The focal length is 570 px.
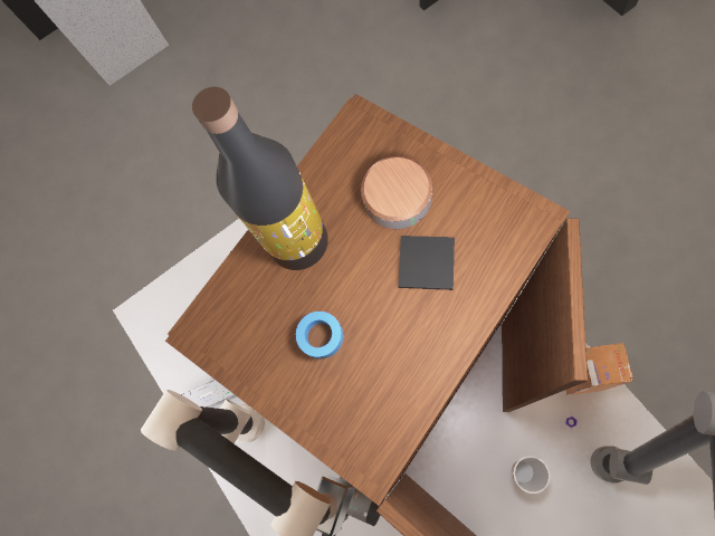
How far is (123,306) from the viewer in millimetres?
1396

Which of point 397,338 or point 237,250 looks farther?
point 237,250

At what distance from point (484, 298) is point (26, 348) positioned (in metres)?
2.34

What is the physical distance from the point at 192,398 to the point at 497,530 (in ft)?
2.31

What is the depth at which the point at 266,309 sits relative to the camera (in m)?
0.69

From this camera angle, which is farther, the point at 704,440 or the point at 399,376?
the point at 704,440

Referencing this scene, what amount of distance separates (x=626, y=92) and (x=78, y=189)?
2450mm

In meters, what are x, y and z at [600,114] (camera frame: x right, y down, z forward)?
(1.027, -0.649, 2.416)

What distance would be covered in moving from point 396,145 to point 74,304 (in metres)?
2.14

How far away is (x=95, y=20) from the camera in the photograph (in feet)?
8.03

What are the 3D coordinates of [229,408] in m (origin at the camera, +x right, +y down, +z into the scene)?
(-0.256, 0.280, 1.142)

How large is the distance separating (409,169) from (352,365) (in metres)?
0.24

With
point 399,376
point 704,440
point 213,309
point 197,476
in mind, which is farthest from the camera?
point 197,476

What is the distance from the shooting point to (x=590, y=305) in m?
2.19

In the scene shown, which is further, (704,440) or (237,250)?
(704,440)

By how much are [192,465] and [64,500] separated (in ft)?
1.70

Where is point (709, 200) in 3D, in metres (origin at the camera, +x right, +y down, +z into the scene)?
(1.389, -0.266, 2.254)

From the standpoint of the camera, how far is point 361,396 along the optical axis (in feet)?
2.12

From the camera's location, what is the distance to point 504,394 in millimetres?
1198

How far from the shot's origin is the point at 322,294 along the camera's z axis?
687mm

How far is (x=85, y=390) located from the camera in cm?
231.9

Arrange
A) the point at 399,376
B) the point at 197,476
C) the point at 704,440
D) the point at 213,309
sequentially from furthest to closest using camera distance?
1. the point at 197,476
2. the point at 704,440
3. the point at 213,309
4. the point at 399,376

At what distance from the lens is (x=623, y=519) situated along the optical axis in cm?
113.6
